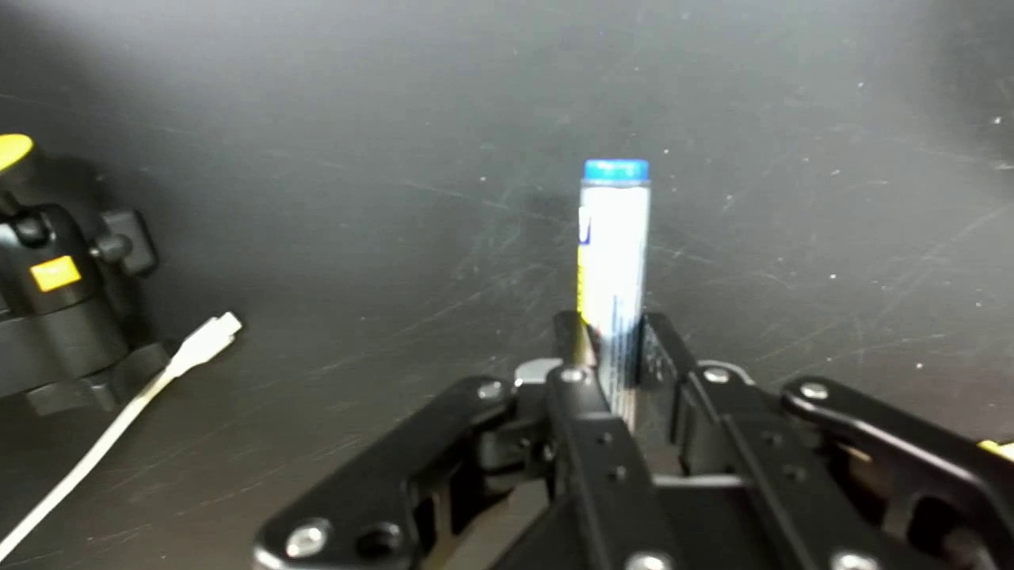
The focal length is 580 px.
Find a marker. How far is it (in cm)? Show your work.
Position in the image: (614, 212)
Edge pixels: (578, 290), (642, 294)
Apparent size = √((642 − 578)² + (294 − 290)²) = 64 px
Actual size ≈ 1.8 cm
Depth = focal length × actual size / apparent size = 580 × 1.8 / 64 = 16.3 cm
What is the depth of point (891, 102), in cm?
19.7
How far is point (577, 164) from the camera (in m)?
0.207
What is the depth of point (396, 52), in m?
0.196
